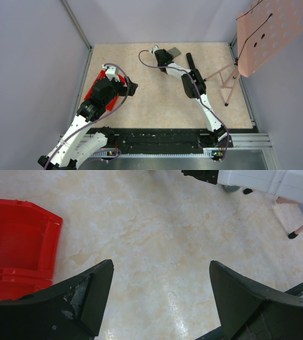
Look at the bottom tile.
Prompt: Gripper needs to go left or right to reach the red bin seen at (21, 242)?
Response: Left, that's it.

Prompt: Quick one: depth of the red bin seen at (21, 242)?
Response: Approximately 33.5 centimetres.

